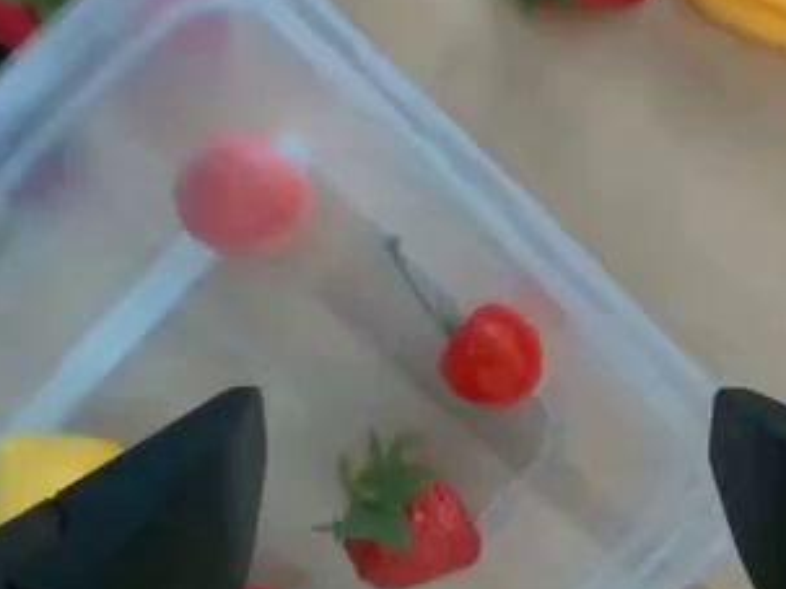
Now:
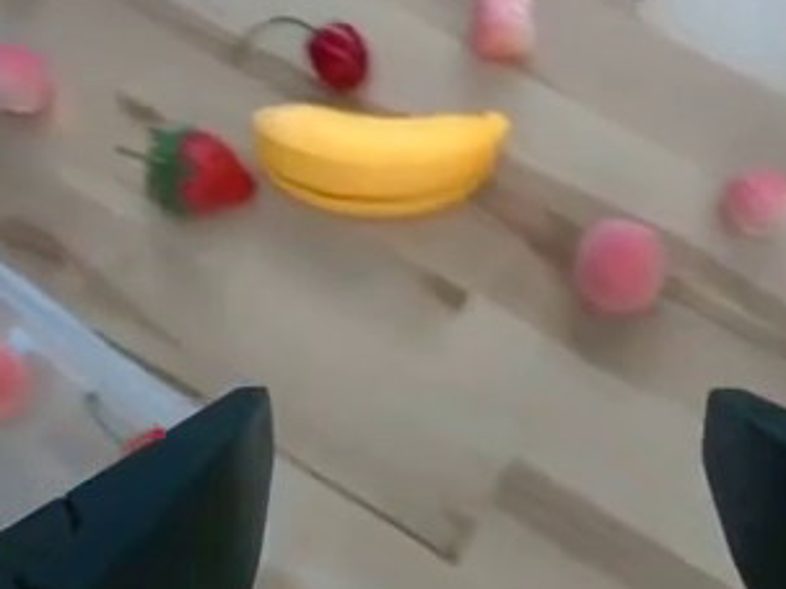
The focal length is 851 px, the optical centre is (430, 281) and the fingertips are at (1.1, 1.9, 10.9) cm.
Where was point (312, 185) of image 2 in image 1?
out of view
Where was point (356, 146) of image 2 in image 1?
out of view
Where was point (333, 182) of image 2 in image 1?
out of view
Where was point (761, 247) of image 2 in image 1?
out of view
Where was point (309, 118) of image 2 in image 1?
out of view
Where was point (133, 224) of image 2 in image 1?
[462, 14]
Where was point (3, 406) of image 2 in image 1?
[277, 239]
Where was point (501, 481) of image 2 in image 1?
out of view
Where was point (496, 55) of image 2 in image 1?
out of view
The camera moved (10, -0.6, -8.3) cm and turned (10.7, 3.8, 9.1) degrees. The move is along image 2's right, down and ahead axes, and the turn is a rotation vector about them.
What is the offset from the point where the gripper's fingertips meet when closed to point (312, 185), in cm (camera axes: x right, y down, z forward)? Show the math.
Same point in image 1: out of view, so can't triangulate
Estimated depth ≈ 30.7 cm
Right of the camera = (x - centre x) · depth / focal length = (312 - 430) · 30.7 / 851 = -4.3 cm
Down from the camera = (y - centre y) · depth / focal length = (185 - 281) · 30.7 / 851 = -3.5 cm
From the fingertips = (right, down, depth) - fingertips = (-4.3, -3.5, 30.7) - (1.1, 1.9, 10.9) = (-5.4, -5.4, 19.8) cm
Is that point where the fingertips would close? no
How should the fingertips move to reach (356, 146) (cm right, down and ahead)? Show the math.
Same point in image 1: out of view, so can't triangulate
Estimated depth ≈ 30.4 cm
Right of the camera = (x - centre x) · depth / focal length = (356 - 430) · 30.4 / 851 = -2.6 cm
Down from the camera = (y - centre y) · depth / focal length = (146 - 281) · 30.4 / 851 = -4.8 cm
From the fingertips = (right, down, depth) - fingertips = (-2.6, -4.8, 30.4) - (1.1, 1.9, 10.9) = (-3.7, -6.7, 19.5) cm
Is that point where the fingertips would close? no
